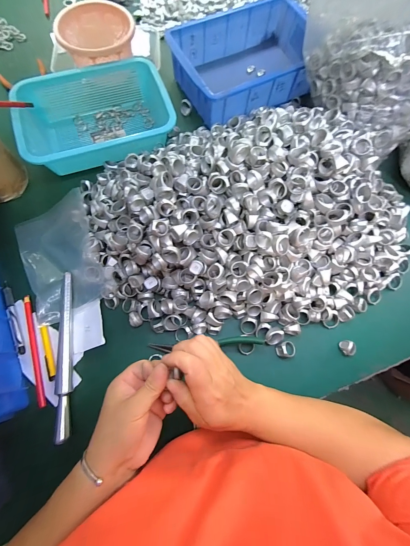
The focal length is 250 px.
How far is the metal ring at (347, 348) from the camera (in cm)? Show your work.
Endpoints: (338, 348), (356, 348)
Physical size ≈ 2.8 cm
Apparent size = 356 − 338 = 18 px
Depth = focal length × physical size ÷ apparent size = 250 × 2.8 ÷ 18 = 38.9 cm
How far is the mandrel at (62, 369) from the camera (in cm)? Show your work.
Endpoints: (64, 274), (64, 442)
Physical size ≈ 25.3 cm
Apparent size = 442 − 274 = 168 px
Depth = focal length × physical size ÷ apparent size = 250 × 25.3 ÷ 168 = 37.6 cm
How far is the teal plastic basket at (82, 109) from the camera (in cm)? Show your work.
Endpoints: (13, 135), (169, 96)
Physical size ≈ 30.5 cm
Apparent size = √((169 − 13)² + (135 − 96)²) = 161 px
Depth = focal length × physical size ÷ apparent size = 250 × 30.5 ÷ 161 = 47.4 cm
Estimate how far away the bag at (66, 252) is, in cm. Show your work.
Endpoints: (77, 187), (39, 322)
Physical size ≈ 23.5 cm
Apparent size = √((77 − 39)² + (322 − 187)²) = 140 px
Depth = focal length × physical size ÷ apparent size = 250 × 23.5 ÷ 140 = 42.0 cm
